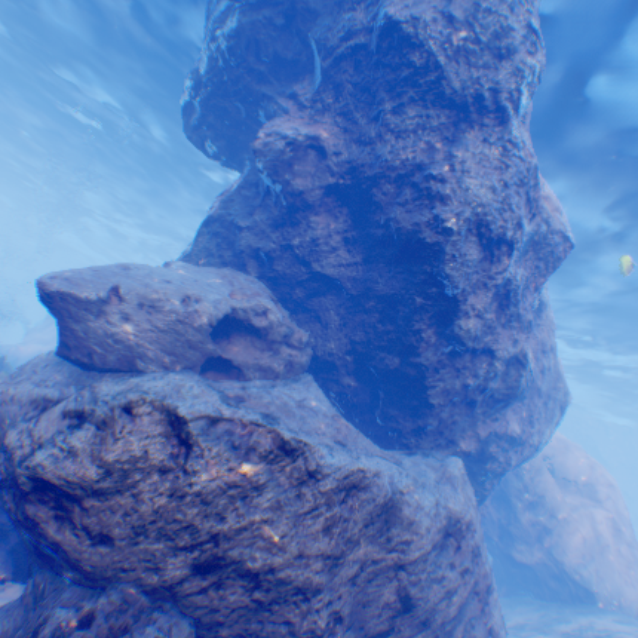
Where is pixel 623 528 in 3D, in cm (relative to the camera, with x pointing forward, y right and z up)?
(1542, 1011, -688)

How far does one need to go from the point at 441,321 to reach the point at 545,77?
719 cm

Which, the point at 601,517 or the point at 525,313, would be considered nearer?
the point at 525,313

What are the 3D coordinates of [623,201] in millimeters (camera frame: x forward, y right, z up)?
(13479, 9272, 3595)

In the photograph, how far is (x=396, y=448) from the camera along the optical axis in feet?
30.4

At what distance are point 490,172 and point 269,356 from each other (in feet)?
15.5

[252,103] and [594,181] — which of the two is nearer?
[252,103]

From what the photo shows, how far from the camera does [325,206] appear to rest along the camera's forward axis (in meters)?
8.42

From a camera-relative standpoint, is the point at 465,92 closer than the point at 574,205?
Yes

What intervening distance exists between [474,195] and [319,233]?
2819 millimetres

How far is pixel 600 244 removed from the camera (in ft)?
52.6

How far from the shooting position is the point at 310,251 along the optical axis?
870cm

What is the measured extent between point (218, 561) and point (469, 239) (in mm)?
5397

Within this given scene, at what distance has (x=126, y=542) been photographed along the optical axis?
498 cm

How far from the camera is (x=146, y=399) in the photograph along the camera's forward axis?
5179 mm

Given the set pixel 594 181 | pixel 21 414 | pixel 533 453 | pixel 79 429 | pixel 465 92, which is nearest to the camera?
pixel 79 429

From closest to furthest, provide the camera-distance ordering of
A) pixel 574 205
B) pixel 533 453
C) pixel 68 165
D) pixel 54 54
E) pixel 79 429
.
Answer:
pixel 79 429 → pixel 533 453 → pixel 574 205 → pixel 54 54 → pixel 68 165

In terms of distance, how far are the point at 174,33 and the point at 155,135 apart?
25.1 feet

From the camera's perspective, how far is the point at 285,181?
835 centimetres

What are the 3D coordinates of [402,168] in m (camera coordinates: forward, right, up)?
(7.63, 1.41, 2.52)

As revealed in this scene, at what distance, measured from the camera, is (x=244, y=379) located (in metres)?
7.96

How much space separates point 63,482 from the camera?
4.92 m

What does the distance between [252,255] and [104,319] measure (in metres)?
3.04
